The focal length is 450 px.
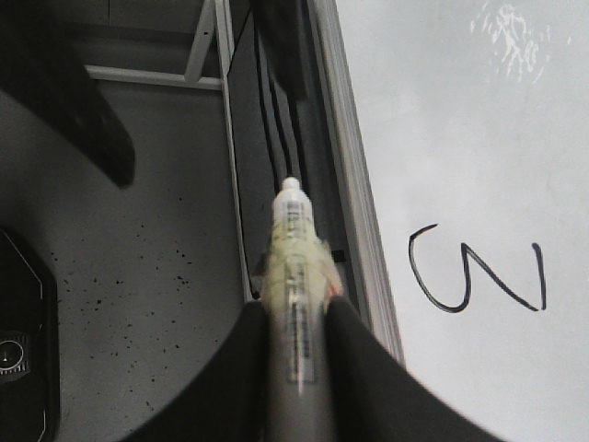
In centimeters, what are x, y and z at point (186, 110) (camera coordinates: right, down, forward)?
(-29.9, -27.1, 120.6)

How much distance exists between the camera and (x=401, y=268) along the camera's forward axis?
314 millimetres

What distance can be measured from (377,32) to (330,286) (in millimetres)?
287

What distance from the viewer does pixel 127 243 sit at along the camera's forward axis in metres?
1.050

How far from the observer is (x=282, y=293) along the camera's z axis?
0.111 metres

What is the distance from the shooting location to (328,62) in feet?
1.225

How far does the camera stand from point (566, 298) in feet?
0.843

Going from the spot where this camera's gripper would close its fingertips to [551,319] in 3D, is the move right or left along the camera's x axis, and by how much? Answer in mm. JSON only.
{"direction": "right", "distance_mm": 144}

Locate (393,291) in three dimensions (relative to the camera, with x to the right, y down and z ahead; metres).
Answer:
(0.066, 0.056, 0.315)

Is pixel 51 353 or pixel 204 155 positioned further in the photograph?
pixel 204 155

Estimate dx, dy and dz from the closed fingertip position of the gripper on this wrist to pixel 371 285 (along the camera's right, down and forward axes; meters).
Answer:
(0.052, 0.021, 0.205)

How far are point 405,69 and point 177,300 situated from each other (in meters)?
0.869

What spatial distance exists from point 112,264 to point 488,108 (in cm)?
92.6

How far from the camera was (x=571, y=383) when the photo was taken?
0.249 meters

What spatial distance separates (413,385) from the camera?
0.076m

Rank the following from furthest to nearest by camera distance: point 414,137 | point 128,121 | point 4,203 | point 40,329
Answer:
point 128,121 → point 4,203 → point 40,329 → point 414,137

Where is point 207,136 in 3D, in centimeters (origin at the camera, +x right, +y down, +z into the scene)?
(-24.3, -20.0, 120.5)

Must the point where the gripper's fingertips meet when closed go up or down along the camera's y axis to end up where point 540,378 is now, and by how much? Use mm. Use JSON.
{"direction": "down", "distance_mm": 63}

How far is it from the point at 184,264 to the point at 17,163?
16.82 inches

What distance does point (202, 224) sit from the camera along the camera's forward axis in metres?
1.133

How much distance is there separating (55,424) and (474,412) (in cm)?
86.1

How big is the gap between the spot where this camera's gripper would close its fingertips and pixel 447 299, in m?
0.202

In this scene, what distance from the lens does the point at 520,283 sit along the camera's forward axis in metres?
0.271

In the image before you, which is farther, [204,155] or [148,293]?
[204,155]

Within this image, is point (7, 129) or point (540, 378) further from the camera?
point (7, 129)

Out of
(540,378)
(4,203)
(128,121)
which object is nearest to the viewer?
(540,378)

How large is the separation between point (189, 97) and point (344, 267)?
930 millimetres
